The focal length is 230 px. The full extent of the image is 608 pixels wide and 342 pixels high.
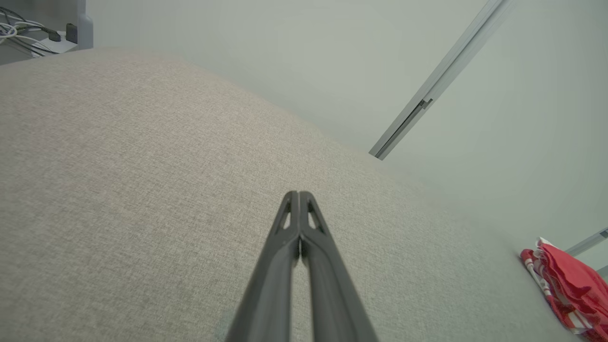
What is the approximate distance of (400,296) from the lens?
227 mm

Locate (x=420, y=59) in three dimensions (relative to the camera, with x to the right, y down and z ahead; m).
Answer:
(0.326, -0.296, 0.640)

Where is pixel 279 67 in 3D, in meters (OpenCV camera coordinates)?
(-0.068, -0.287, 0.678)

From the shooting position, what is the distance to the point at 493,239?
0.455 meters

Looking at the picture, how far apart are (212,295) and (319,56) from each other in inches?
25.39

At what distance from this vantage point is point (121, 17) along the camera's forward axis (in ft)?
2.077

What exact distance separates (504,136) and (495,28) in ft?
1.111

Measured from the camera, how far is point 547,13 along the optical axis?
1.797 feet

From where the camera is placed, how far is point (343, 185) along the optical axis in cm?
32.5

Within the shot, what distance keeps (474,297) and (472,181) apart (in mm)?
696

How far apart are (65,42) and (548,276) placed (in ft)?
5.131

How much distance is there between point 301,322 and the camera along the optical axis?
170mm

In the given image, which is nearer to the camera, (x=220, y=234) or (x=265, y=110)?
(x=220, y=234)

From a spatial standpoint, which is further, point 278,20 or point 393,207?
point 278,20

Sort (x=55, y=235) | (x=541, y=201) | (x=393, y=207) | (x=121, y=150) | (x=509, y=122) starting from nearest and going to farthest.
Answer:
1. (x=55, y=235)
2. (x=121, y=150)
3. (x=393, y=207)
4. (x=509, y=122)
5. (x=541, y=201)

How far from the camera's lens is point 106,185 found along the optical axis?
0.174 m

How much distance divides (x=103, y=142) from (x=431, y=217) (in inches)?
17.22

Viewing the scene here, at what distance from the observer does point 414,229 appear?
32.4cm

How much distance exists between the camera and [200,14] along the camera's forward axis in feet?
2.021

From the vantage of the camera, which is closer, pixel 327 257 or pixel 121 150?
pixel 327 257

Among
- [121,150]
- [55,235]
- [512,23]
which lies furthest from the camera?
[512,23]

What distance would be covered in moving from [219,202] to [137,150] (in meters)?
0.089

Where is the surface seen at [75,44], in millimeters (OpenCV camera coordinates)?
(-849, -457, 829)
